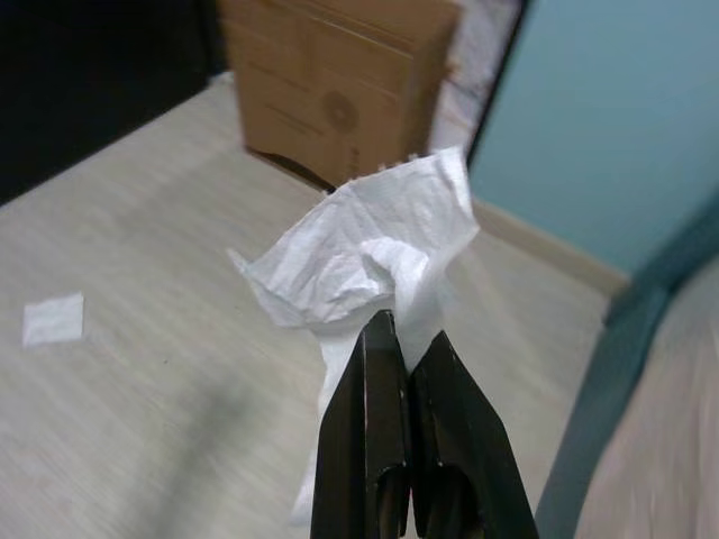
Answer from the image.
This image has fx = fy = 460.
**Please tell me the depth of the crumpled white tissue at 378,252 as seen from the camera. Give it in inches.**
About 4 in.

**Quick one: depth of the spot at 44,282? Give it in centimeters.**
About 90 cm from the camera.

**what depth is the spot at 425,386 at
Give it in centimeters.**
Around 7 cm.

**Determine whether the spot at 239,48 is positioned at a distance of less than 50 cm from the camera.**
No.

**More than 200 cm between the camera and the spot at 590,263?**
No.

